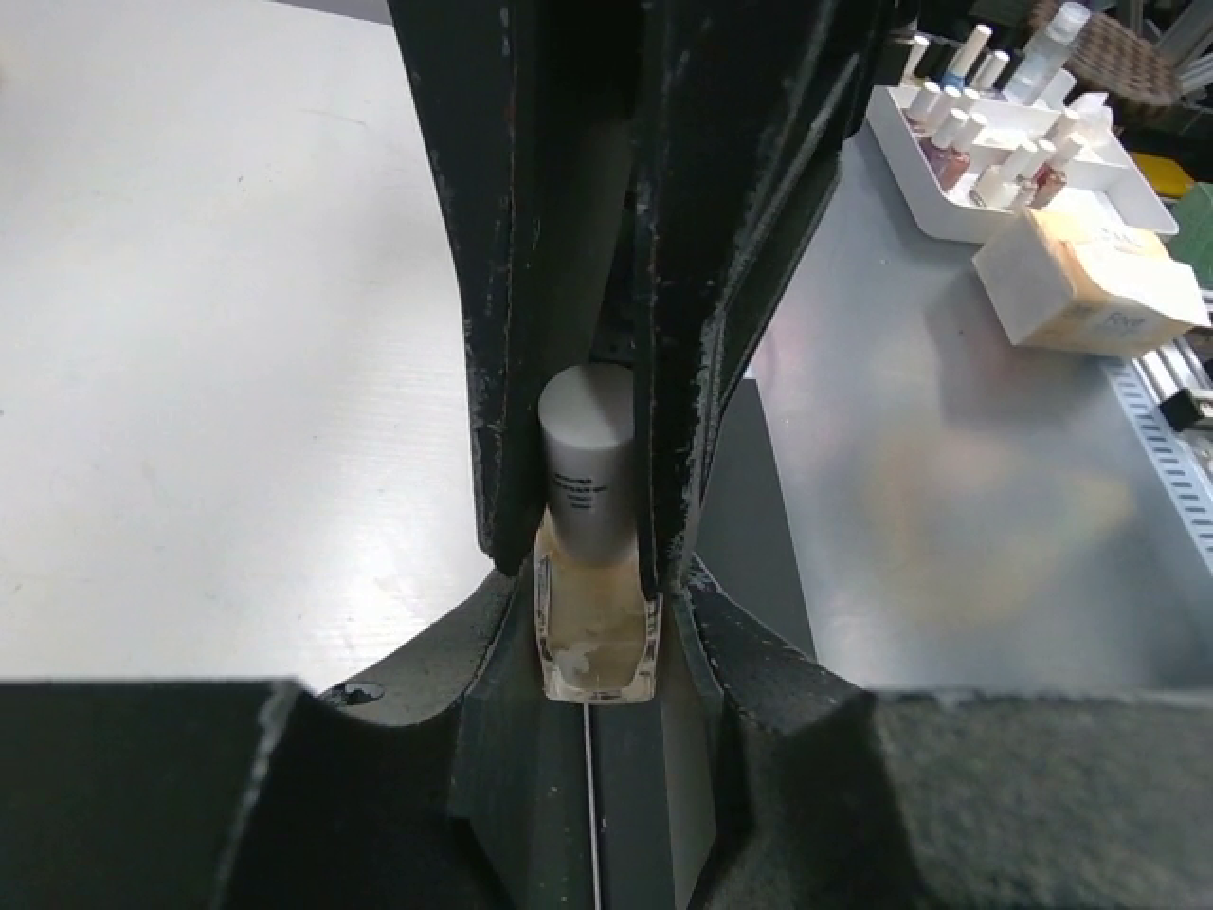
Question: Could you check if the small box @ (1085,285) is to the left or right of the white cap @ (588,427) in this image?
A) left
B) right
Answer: B) right

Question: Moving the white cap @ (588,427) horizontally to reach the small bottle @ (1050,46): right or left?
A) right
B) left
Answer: A) right

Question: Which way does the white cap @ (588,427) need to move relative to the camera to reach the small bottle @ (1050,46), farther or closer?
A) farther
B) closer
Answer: A) farther

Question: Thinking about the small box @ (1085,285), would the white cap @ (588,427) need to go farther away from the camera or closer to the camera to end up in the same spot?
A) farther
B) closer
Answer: A) farther

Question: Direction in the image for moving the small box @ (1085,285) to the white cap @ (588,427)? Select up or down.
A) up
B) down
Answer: B) down

